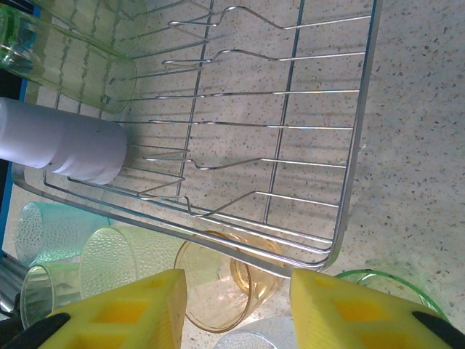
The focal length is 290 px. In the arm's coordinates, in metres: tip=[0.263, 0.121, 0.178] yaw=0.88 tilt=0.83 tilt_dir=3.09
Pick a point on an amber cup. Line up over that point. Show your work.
Amber cup: at (211, 309)
Going straight down, the gripper lands at: (348, 249)
Offset right in the picture ≈ -0.099 m
Offset up in the picture ≈ -0.048 m
Picture right, in the arm's axes = (cos(yaw), sin(yaw)) = (cos(0.88), sin(0.88)) = (0.637, 0.771)
Picture up, in the arm's axes = (-sin(yaw), cos(yaw)) = (-0.771, 0.637)
Move = offset right · picture right + offset up · picture up = -0.099 · (0.637, 0.771) + (-0.048) · (-0.771, 0.637) = (-0.026, -0.107) m
Target = tip + move = (0.263, 0.121) + (-0.026, -0.107) = (0.237, 0.014) m
Length of the move = √((-0.026)² + (-0.107)²) = 0.110 m
Lined up to begin with (within 0.02 m)? 0.110 ≥ 0.02, so no
